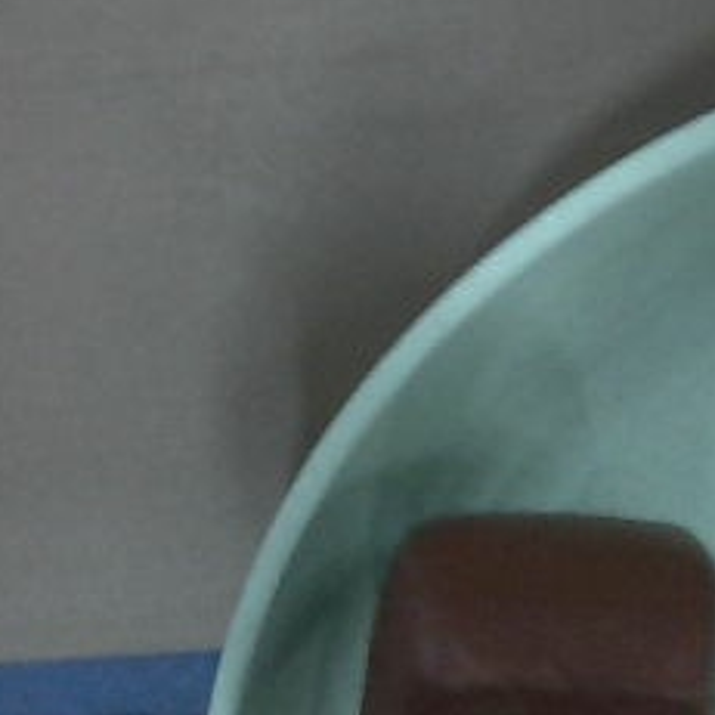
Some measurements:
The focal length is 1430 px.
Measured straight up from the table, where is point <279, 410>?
Roughly 0.0 centimeters.
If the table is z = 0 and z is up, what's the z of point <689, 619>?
Roughly 3.7 centimeters.
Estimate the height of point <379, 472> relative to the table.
Roughly 1.9 centimeters.
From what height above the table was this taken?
Roughly 16.4 centimeters.
